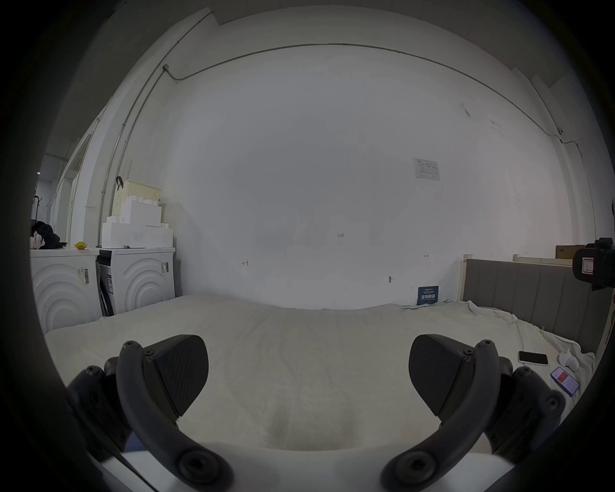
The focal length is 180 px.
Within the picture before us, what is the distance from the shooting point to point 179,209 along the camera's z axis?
4.193 ft

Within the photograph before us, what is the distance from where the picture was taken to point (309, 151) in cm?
116.3

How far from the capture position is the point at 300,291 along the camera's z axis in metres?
1.157

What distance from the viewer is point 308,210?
1162 millimetres

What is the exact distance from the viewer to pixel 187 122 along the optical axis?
1291 mm

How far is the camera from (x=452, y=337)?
1.716ft

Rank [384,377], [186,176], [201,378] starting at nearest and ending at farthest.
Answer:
[201,378], [384,377], [186,176]

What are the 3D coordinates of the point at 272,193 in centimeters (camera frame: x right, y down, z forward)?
(-24.3, -35.9, 118.7)

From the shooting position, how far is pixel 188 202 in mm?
1267

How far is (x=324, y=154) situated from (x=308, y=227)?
0.532 meters

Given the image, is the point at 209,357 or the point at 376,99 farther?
the point at 376,99

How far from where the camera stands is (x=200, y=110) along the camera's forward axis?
127.7cm

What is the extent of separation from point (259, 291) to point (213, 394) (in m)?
0.884

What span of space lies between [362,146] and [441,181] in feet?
2.155

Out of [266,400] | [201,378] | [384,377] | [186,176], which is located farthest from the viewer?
[186,176]

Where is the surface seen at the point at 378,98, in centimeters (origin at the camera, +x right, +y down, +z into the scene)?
(58.3, -123.8, 110.6)

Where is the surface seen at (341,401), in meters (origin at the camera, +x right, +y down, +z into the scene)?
(0.081, 0.374, 0.328)

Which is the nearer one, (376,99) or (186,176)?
(376,99)

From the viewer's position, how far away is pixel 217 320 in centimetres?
76.8

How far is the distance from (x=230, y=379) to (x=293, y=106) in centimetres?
169.1

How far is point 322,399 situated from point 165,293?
1.274 meters

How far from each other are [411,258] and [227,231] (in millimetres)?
1287

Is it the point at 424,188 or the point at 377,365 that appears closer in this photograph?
the point at 377,365
